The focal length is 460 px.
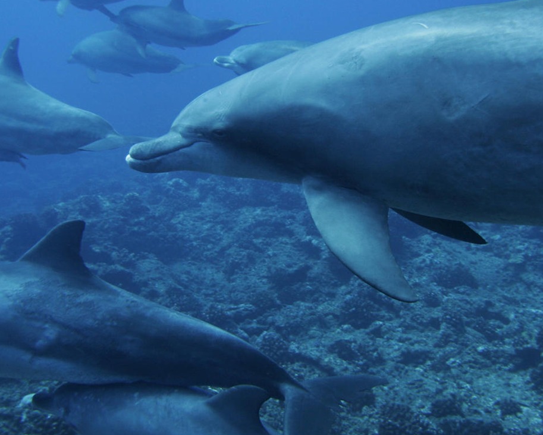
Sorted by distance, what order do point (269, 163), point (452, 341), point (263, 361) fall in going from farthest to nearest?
point (452, 341)
point (263, 361)
point (269, 163)

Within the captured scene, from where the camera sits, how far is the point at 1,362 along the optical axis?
454cm

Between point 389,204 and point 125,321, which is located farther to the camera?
point 125,321

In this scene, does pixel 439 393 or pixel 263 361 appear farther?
pixel 439 393

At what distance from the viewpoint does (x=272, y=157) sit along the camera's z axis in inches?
114

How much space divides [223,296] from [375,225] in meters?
7.90

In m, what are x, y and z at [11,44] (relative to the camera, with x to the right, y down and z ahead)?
(-5.32, -3.55, 9.59)

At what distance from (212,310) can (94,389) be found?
4.43m

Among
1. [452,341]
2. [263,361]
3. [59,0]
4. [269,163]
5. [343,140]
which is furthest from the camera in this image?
[59,0]

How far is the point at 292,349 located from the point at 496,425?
306 centimetres

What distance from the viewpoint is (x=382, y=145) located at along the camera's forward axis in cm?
233

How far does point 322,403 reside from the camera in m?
4.03

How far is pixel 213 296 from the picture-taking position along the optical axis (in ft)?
33.3

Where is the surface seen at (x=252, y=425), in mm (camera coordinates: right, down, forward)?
(-143, 1653, 3820)

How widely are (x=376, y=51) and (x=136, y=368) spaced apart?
3.39 m

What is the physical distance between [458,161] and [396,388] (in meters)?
5.35

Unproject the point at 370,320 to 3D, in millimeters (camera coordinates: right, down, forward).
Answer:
(1826, 1869, 8424)

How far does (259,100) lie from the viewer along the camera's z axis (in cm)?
282

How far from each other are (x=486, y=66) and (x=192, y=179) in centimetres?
1886

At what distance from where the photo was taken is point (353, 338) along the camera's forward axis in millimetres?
7883

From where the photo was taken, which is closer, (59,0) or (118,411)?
(118,411)

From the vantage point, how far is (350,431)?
18.6 ft

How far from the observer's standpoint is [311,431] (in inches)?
146
